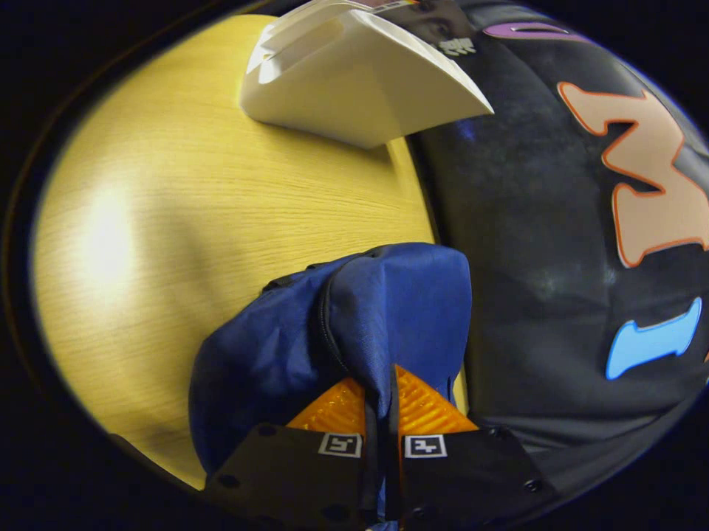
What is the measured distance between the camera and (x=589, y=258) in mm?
239

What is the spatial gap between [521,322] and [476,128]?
435mm

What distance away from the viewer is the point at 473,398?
0.46m

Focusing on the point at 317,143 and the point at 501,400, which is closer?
the point at 317,143

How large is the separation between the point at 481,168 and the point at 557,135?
0.17 m

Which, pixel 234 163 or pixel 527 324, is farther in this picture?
pixel 527 324

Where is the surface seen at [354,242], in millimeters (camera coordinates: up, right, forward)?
(28, -1, 252)

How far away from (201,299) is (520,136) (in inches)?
19.22

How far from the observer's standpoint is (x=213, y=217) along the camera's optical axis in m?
0.14

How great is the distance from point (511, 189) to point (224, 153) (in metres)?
0.41

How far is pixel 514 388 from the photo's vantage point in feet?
1.22

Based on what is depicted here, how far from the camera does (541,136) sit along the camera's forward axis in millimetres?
241

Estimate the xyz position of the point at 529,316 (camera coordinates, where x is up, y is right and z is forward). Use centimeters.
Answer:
(-10.8, 32.0, 33.5)

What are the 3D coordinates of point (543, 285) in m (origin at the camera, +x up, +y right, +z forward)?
(-0.037, 0.326, 0.309)

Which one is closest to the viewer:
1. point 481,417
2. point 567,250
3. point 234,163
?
point 234,163

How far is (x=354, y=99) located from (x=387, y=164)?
180mm

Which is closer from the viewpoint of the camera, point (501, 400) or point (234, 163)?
point (234, 163)

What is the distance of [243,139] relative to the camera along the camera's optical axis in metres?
0.15

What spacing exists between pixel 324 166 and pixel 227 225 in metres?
0.13

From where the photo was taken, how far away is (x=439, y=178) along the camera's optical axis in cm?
42.0

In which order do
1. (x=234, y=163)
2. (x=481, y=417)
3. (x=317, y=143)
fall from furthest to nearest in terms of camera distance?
(x=481, y=417)
(x=317, y=143)
(x=234, y=163)

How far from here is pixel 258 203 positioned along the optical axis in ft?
0.55

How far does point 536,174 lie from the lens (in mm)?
275
